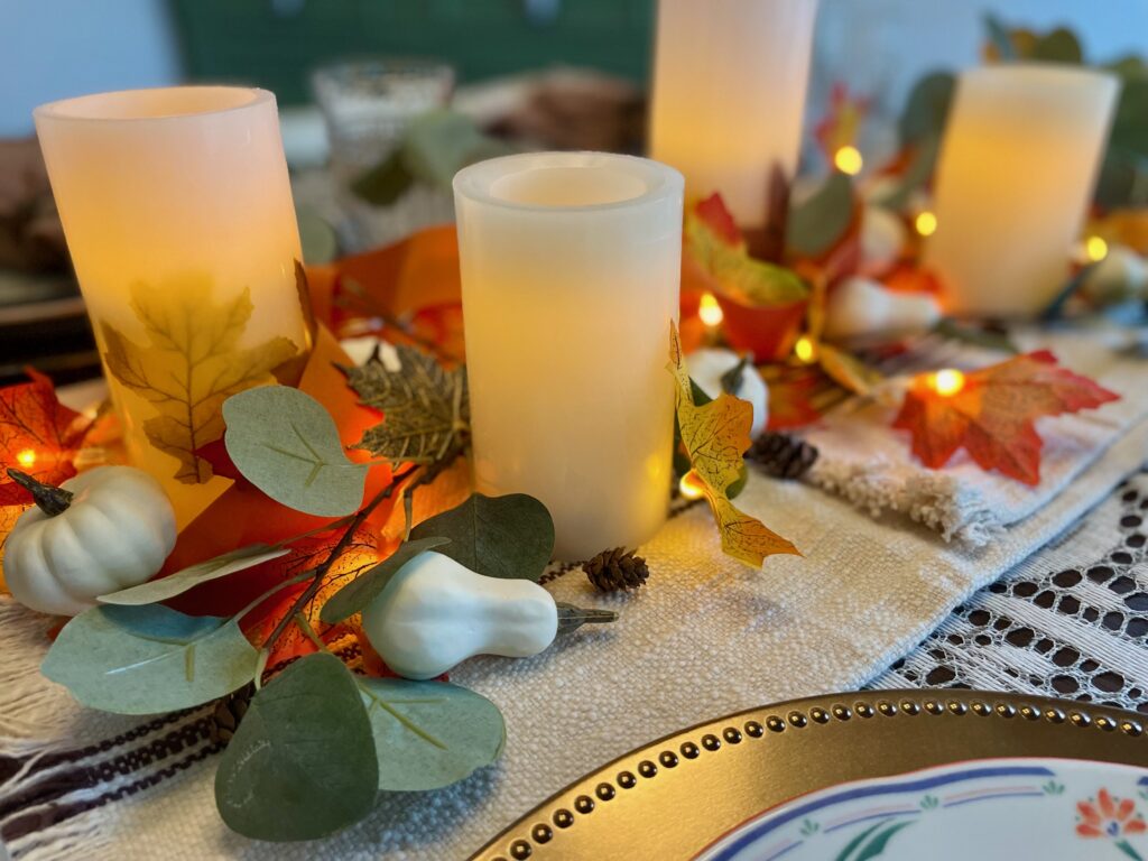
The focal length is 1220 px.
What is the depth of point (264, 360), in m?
0.422
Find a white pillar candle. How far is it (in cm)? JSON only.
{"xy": [179, 259], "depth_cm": 40.0}
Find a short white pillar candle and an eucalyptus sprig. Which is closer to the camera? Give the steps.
Short white pillar candle: at (572, 335), depth ≈ 40.1 cm
Eucalyptus sprig: at (318, 692), depth ≈ 33.8 cm
Comparison: 33.8 < 40.1
Closer: eucalyptus sprig
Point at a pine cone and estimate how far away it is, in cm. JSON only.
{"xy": [781, 455], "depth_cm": 49.1}
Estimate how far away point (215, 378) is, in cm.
41.2
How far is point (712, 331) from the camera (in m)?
0.551
